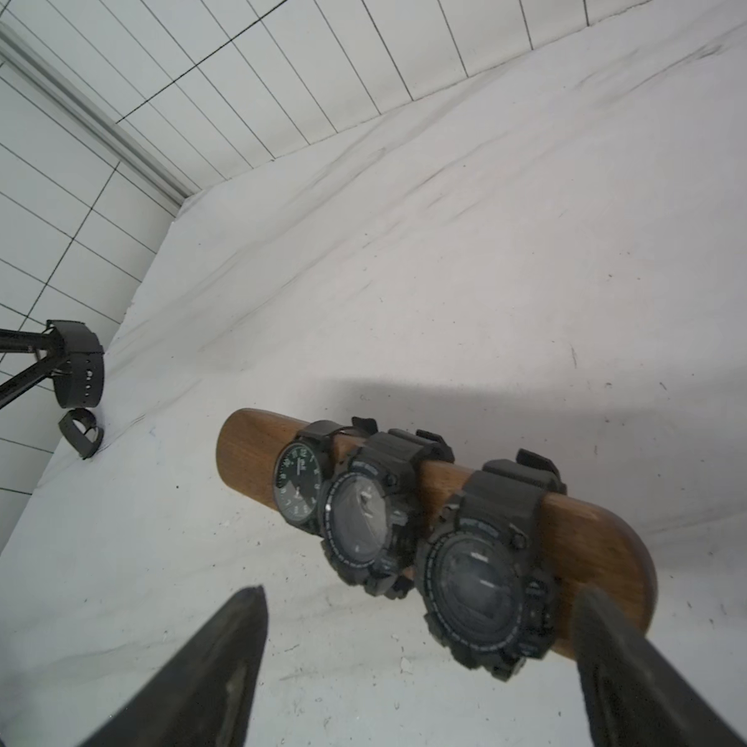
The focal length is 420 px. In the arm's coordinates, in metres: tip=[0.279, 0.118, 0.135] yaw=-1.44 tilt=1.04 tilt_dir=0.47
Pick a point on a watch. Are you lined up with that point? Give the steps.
Watch: pixel (487, 584)
Going straight down, the gripper lands at: (551, 611)
Offset right in the picture ≈ 0.003 m
Offset up in the picture ≈ 0.007 m
Picture right, in the arm's axes = (cos(yaw), sin(yaw)) = (cos(-1.44), sin(-1.44)) = (0.130, -0.991)
Picture up, in the arm's axes = (-sin(yaw), cos(yaw)) = (0.991, 0.130)
Move = offset right · picture right + offset up · picture up = 0.003 · (0.130, -0.991) + 0.007 · (0.991, 0.130) = (0.007, -0.002) m
Goal = tip + move = (0.279, 0.118) + (0.007, -0.002) = (0.286, 0.116) m
Distance to move = √(0.007² + (-0.002)²) = 0.007 m
Lined up (within 0.02 m)? 0.007 < 0.02, so yes
